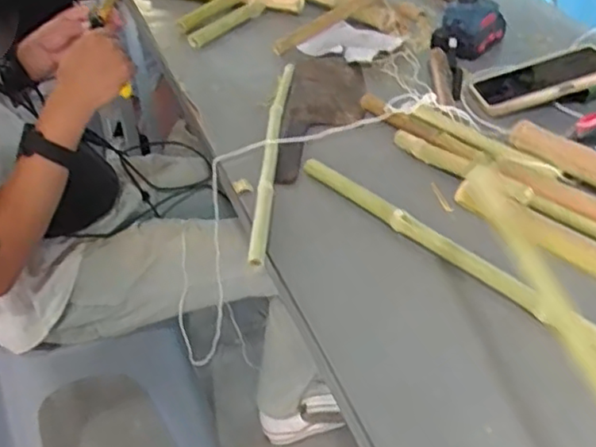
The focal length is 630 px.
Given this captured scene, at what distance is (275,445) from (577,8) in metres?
1.24

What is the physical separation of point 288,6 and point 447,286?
2.135 feet

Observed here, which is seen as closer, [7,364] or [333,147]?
[333,147]

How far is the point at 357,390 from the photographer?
18.81 inches

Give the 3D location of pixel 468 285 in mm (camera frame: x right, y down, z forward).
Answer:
(141, 51, 516)

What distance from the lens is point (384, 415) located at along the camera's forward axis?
18.03 inches

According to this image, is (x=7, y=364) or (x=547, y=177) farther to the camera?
(x=7, y=364)

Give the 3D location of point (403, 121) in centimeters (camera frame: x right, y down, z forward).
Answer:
(11.9, -11.4, 70.9)

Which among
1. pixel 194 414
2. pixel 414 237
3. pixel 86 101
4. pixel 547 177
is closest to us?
pixel 414 237

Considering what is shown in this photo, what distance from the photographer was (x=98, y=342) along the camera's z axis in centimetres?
102.3

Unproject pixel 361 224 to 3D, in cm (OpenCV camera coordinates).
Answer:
(6.0, 0.1, 59.7)

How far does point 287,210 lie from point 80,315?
17.93 inches

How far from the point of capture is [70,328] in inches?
37.09

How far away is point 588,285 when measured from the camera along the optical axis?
52.4cm

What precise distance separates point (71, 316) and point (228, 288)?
0.24 m

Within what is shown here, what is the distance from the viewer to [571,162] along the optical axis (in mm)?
645

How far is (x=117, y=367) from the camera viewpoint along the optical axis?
1070mm

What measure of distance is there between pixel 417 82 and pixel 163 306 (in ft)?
1.65

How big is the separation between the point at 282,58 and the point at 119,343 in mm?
525

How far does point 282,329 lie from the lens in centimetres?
113.8

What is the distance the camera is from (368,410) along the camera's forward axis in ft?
1.53

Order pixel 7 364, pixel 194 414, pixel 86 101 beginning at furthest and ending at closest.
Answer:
pixel 194 414 → pixel 7 364 → pixel 86 101
